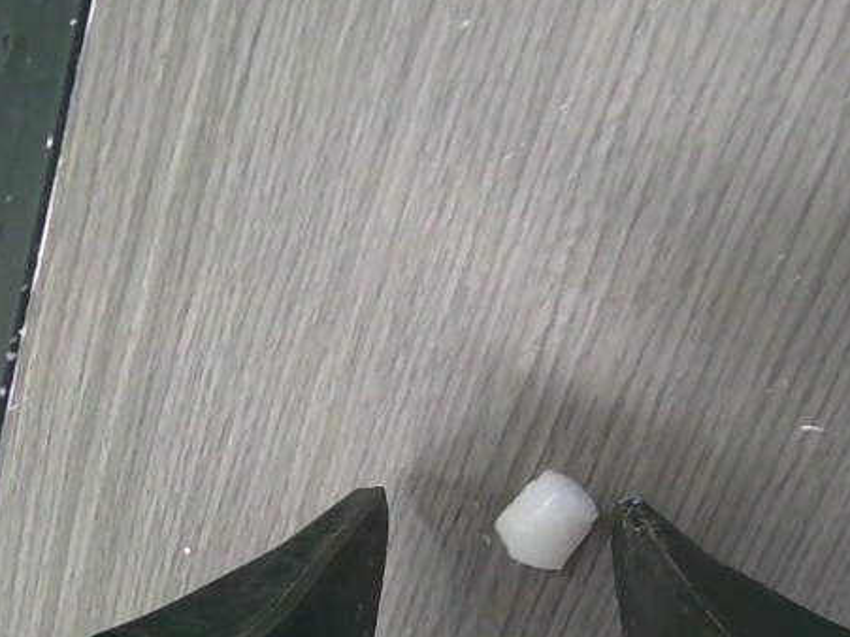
Query: Does the end effector need a leftward or rightward shift to align with the small white cap @ <551, 515>?
Result: right
